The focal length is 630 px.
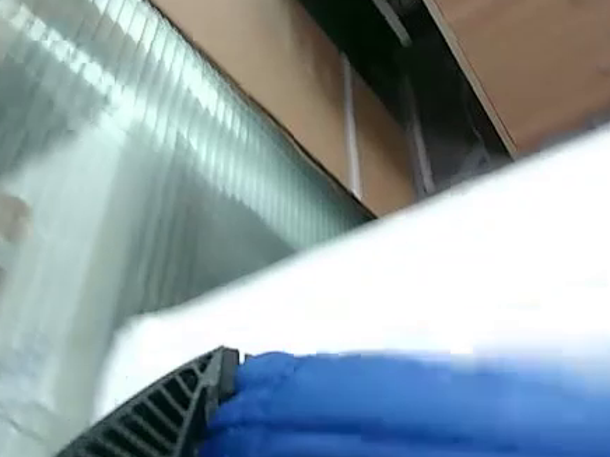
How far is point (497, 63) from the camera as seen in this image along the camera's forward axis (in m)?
1.451

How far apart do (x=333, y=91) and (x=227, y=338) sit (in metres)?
1.325

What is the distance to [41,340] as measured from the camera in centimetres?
71.9

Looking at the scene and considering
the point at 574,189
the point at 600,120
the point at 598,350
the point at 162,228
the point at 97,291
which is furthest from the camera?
the point at 600,120

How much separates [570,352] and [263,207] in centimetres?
90.3

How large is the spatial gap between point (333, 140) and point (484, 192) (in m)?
1.188

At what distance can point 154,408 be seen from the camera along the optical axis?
10.9cm

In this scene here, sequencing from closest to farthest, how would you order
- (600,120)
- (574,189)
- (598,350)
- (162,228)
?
1. (598,350)
2. (574,189)
3. (162,228)
4. (600,120)

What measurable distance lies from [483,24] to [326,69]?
1.759 ft

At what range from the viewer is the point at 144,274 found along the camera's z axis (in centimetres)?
90.4

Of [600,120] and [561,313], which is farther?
[600,120]

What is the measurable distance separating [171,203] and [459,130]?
1.176m

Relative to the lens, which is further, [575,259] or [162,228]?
[162,228]

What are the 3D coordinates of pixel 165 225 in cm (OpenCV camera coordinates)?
(-22.1, -0.5, 99.5)

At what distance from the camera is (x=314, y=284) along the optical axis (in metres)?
0.552

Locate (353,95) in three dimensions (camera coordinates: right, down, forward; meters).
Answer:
(0.141, -0.391, 1.906)

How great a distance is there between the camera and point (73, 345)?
2.445 feet

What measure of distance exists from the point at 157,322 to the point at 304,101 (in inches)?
41.56

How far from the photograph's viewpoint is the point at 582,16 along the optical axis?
4.365 ft

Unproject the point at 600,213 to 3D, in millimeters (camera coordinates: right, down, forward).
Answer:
(196, -10, 434)

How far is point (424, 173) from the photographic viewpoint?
6.422 ft

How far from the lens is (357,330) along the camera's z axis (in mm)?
495

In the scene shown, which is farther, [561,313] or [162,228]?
[162,228]
